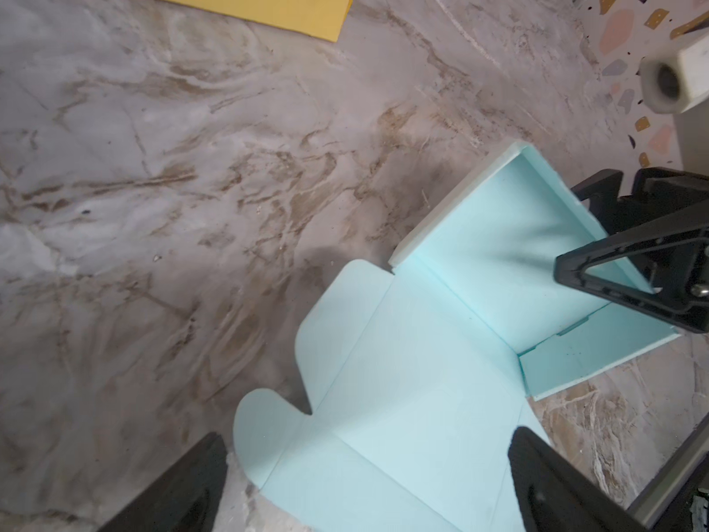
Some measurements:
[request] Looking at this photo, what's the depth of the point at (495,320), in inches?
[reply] Estimated at 9.3 in.
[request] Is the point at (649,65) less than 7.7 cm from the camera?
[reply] no
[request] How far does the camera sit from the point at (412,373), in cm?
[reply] It's about 19.4 cm away.
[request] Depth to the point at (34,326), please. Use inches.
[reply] That's 5.7 in.
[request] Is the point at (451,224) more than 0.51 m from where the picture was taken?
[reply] no
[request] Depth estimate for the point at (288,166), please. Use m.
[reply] Roughly 0.221 m.
